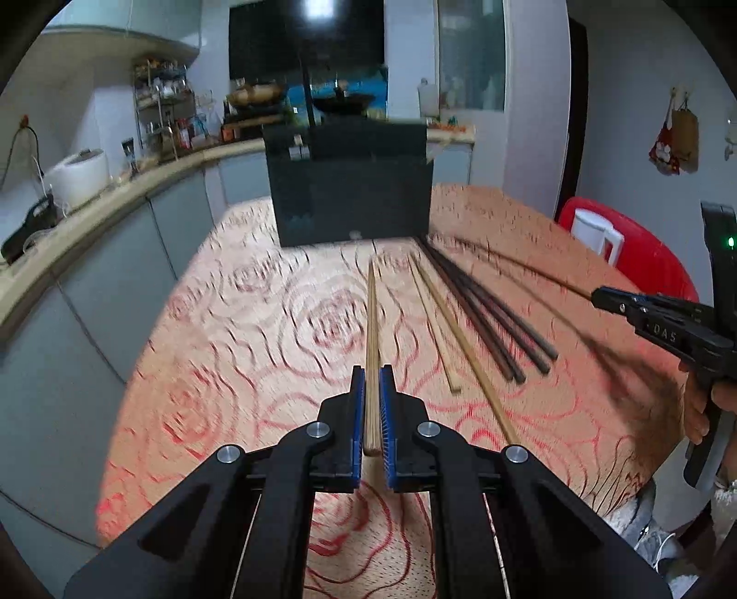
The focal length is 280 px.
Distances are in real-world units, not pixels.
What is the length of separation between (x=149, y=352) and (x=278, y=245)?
23.3cm

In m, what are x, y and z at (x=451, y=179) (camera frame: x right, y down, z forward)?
(0.384, -0.577, 1.174)

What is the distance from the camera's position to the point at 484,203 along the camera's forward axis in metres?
0.536

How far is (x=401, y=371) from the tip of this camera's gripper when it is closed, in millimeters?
86

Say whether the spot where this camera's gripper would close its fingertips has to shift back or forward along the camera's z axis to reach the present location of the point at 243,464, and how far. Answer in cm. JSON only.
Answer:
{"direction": "back", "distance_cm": 6.7}

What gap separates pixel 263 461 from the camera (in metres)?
0.070

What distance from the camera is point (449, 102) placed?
1.221 metres

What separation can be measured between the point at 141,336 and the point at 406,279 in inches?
29.14

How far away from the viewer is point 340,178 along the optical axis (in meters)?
0.323

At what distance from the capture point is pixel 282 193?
1.071 feet

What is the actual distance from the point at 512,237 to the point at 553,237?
10.0 centimetres

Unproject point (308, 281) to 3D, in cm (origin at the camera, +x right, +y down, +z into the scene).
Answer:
(-6.6, -2.7, 31.1)

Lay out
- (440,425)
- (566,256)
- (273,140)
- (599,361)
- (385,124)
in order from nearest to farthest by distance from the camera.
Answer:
1. (440,425)
2. (599,361)
3. (273,140)
4. (385,124)
5. (566,256)

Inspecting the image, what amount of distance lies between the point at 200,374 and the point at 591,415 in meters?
0.323

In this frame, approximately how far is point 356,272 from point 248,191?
1038mm

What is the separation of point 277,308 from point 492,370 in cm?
20.6

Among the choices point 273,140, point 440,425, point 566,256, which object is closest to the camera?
point 440,425

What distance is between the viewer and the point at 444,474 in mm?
60

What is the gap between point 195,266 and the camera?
354 mm

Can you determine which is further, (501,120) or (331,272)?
(501,120)

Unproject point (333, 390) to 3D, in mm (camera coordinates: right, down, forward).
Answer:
(-25, 62, 199)

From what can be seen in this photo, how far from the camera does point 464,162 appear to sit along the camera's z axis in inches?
44.14

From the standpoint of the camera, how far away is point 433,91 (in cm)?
125.7

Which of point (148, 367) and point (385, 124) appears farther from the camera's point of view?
point (385, 124)

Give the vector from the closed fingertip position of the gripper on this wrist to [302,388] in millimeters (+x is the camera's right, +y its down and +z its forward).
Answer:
(-48, 26, 69)

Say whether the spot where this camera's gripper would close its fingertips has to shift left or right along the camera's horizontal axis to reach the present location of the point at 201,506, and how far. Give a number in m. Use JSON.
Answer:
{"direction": "left", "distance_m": 0.041}

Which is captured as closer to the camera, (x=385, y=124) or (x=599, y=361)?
(x=599, y=361)
